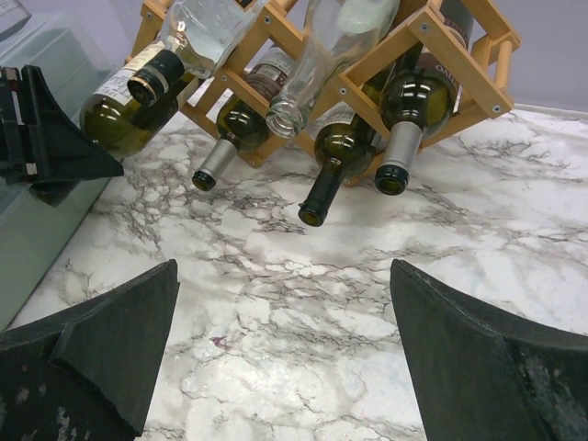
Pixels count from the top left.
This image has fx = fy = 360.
The wooden wine rack at 487,100 would end up on which side, left or right, if the picture were turned through 360°?
=> right
Which side of the image, left or right, is farther from the wooden wine rack at 487,100?
=> left
